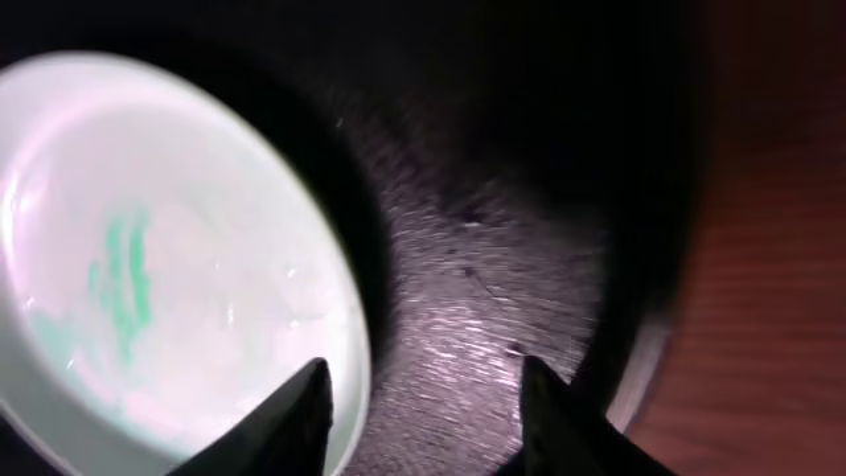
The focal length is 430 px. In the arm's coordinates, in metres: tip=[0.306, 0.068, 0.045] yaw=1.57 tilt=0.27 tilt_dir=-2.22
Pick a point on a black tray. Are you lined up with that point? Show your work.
Black tray: at (480, 123)
Where the gripper would land: (453, 300)
Error right in the image ≈ 0.007 m
Error up in the image ≈ 0.057 m
Image right, in the arm's axes = (cos(yaw), sin(yaw)) = (cos(1.57), sin(1.57)) = (0.001, 1.000)
Image up, in the arm's axes = (-sin(yaw), cos(yaw)) = (-1.000, 0.001)
Move = error right × image right + error up × image up = 0.007 × (0.001, 1.000) + 0.057 × (-1.000, 0.001) = (-0.057, 0.007) m
New position = tip + move = (0.306, 0.068) + (-0.057, 0.007) = (0.249, 0.075) m
Length of the move = √((-0.057)² + 0.007²) = 0.057 m
Lined up (within 0.02 m)? 0.057 ≥ 0.02, so no
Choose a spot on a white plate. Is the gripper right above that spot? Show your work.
White plate: at (177, 286)
Where the gripper would land: (453, 300)
Error right in the image ≈ -0.109 m
Error up in the image ≈ -0.005 m, ignoring height (the point only appears above the landing spot because of the viewpoint)
Image right, in the arm's axes = (cos(yaw), sin(yaw)) = (cos(1.57), sin(1.57)) = (0.001, 1.000)
Image up, in the arm's axes = (-sin(yaw), cos(yaw)) = (-1.000, 0.001)
Move = error right × image right + error up × image up = -0.109 × (0.001, 1.000) + (-0.005) × (-1.000, 0.001) = (0.005, -0.109) m
New position = tip + move = (0.306, 0.068) + (0.005, -0.109) = (0.311, -0.041) m
Length of the move = √(0.005² + (-0.109)²) = 0.109 m
Lined up (within 0.02 m)? 0.109 ≥ 0.02, so no
